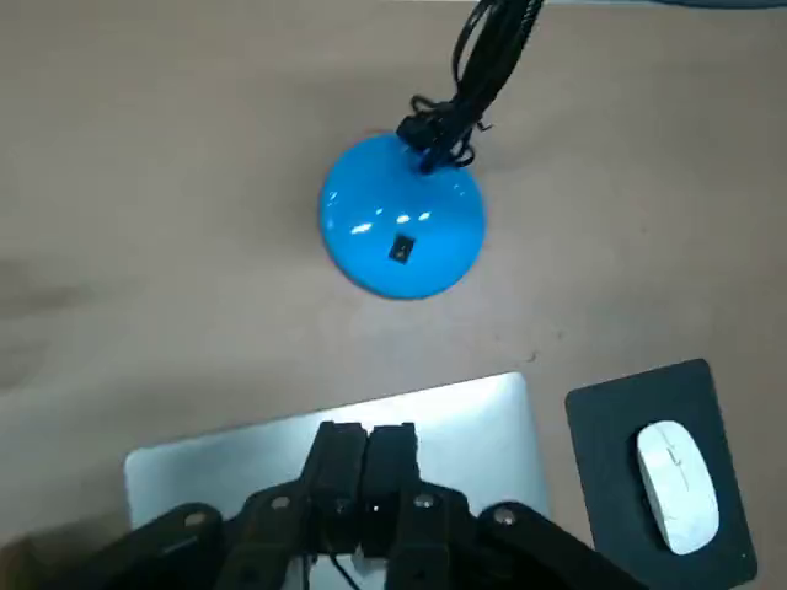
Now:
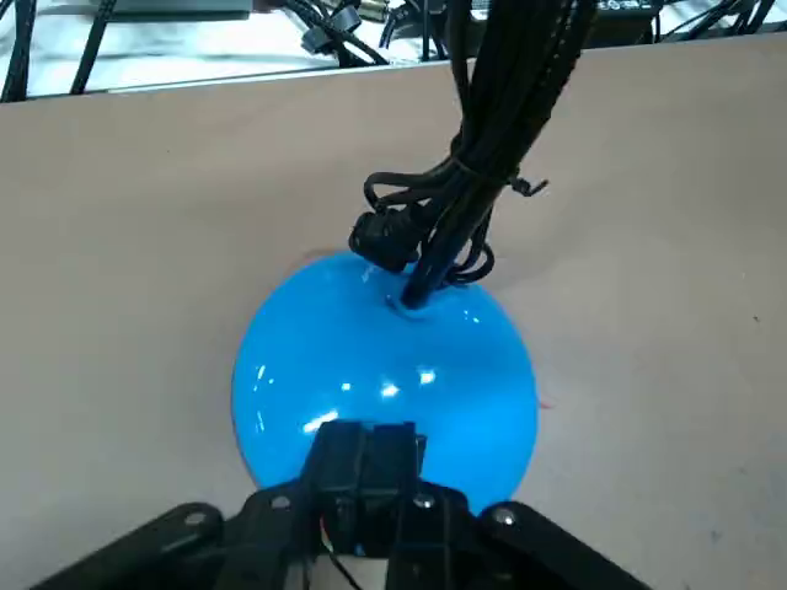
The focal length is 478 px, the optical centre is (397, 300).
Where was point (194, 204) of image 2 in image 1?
[307, 85]
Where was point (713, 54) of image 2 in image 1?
[718, 15]
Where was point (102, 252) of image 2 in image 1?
[254, 108]
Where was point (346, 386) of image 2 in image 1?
[379, 211]
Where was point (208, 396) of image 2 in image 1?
[306, 201]
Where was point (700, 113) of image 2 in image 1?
[679, 69]
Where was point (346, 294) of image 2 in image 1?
[388, 159]
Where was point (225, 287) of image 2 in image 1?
[320, 142]
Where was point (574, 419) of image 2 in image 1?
[504, 259]
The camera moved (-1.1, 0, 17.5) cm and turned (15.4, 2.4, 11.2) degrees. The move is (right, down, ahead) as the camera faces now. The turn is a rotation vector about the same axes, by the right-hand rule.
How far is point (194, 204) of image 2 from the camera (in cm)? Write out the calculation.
In image 1: (307, 85)
Lens distortion: small
Corrected for the turn = (307, 85) rotated by (-15.4, -2.4, -11.2) degrees = (268, 245)
Shift in x = 268 - 194 = 74 px
Pixels from centre = 268 - 397 = -129 px
Depth = (focal length * move right - pixels from centre * move ahead) / shift = (478 * (-1.1) - (-129) * 17.5) / 74 = (-525.8 - (-2257.5)) / 74 = 1731.7 / 74 = 23.4 cm
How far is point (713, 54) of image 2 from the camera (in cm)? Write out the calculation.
In image 1: (718, 15)
Lens distortion: small
Corrected for the turn = (718, 15) rotated by (-15.4, -2.4, -11.2) degrees = (613, 127)
Shift in x = 613 - 713 = -100 px
Pixels from centre = 613 - 397 = 216 px
Depth = (focal length * move right - pixels from centre * move ahead) / shift = (478 * (-1.1) - 216 * 17.5) / (-100) = (-525.8 - 3780) / (-100) = -4305.8 / (-100) = 43.1 cm
